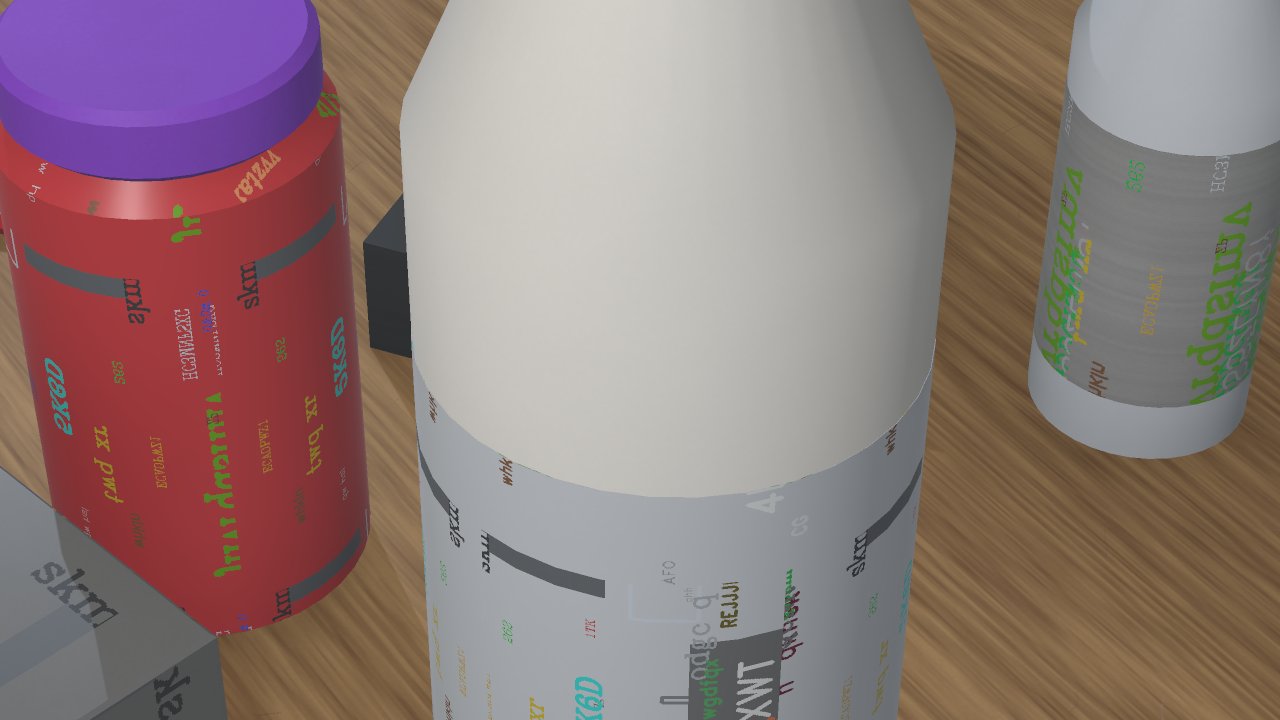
Is the surface at 0,242 nearer the camera than the jar located at 188,293, or is it the reverse?
Answer: The jar located at 188,293
How far is the surface at 699,545 from where the picture was taken in centimetres?
Answer: 36.1 cm
Not the pixel distance, the real one: how far is the surface at 358,329 from the jar located at 188,293 in centimetres?
Answer: 14.3 cm
